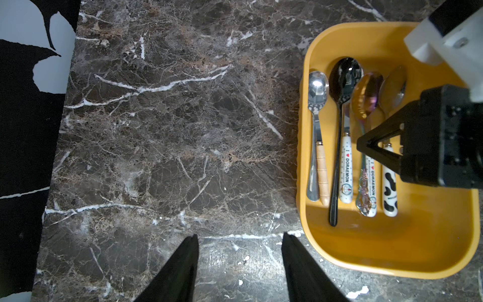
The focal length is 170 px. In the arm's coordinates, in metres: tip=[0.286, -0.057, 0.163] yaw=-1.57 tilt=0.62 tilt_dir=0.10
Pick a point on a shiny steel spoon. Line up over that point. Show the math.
Shiny steel spoon: pixel (346, 74)
Where the gripper would land: (245, 200)
Gap right in the image ≈ 0.136 m
Gap up in the image ≈ 0.156 m
Image right, in the arm's axes = (cos(yaw), sin(yaw)) = (cos(-1.57), sin(-1.57)) = (0.001, -1.000)
Image up, in the arm's axes = (-sin(yaw), cos(yaw)) = (1.000, 0.001)
Move = gap right × image right + gap up × image up = 0.136 × (0.001, -1.000) + 0.156 × (1.000, 0.001) = (0.156, -0.136) m
New position = tip + move = (0.286, -0.057) + (0.156, -0.136) = (0.442, -0.193) m
Length of the move = √(0.156² + (-0.136)²) = 0.207 m
Already lined up (within 0.02 m)? 0.207 ≥ 0.02, so no
